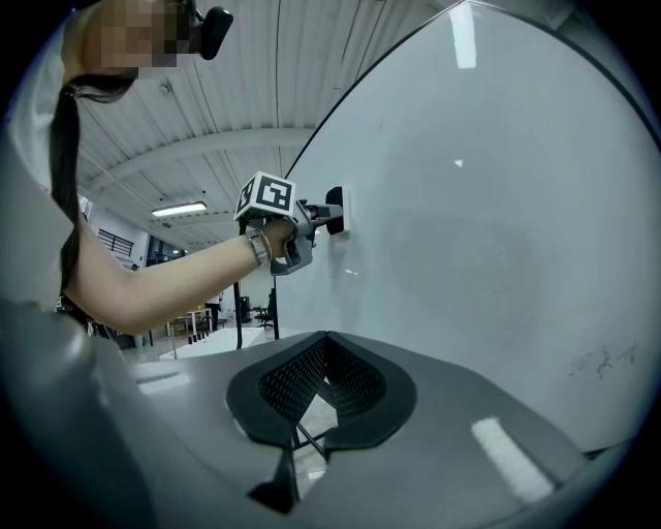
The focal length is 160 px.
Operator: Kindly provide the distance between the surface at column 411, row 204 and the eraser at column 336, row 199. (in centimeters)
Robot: Approximately 17.1 cm.
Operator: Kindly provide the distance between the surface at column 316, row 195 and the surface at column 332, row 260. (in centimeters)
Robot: Approximately 22.0 cm.
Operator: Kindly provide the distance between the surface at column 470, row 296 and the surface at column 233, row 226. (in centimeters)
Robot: Approximately 387.8 cm.
